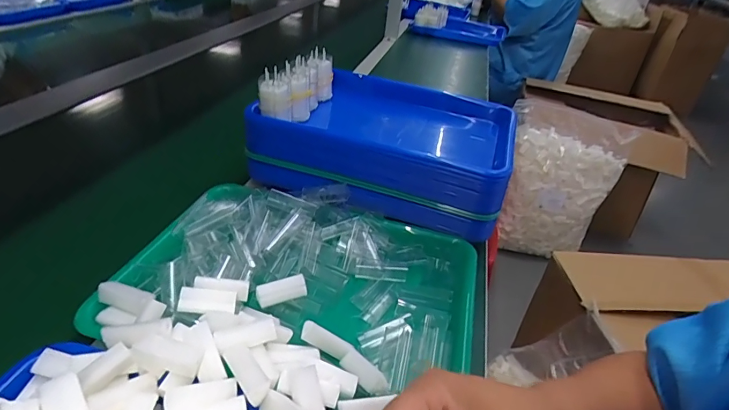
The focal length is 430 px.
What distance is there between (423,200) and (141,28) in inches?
57.98

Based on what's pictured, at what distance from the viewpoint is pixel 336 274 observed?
450 millimetres

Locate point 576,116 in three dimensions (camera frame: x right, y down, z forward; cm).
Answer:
(74.6, -31.0, 150.8)

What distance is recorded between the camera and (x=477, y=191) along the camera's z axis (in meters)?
0.478

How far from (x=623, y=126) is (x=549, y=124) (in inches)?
12.35

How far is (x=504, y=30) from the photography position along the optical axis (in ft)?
5.148

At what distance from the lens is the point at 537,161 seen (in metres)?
1.506

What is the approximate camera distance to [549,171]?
1.511 m

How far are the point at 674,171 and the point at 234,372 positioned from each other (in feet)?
5.982

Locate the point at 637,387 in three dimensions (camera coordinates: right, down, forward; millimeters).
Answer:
(193, 129, 303)

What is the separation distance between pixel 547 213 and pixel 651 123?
56.9 cm

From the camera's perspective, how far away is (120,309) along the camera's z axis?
366 mm

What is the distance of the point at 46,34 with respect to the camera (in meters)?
1.390

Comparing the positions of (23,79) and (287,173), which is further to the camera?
(23,79)

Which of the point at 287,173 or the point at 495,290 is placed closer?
the point at 287,173

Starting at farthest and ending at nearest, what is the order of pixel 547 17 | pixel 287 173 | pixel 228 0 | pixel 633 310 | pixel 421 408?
pixel 228 0
pixel 547 17
pixel 633 310
pixel 287 173
pixel 421 408

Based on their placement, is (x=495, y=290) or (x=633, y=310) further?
(x=495, y=290)

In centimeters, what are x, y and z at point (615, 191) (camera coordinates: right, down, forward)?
(92.3, -5.0, 157.5)

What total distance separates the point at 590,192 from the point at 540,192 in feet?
0.645

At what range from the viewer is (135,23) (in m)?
1.500

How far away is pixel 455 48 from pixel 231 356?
47.32 inches

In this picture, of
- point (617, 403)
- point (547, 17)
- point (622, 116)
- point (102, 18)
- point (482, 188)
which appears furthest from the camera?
point (547, 17)

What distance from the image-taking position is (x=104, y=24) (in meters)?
1.448
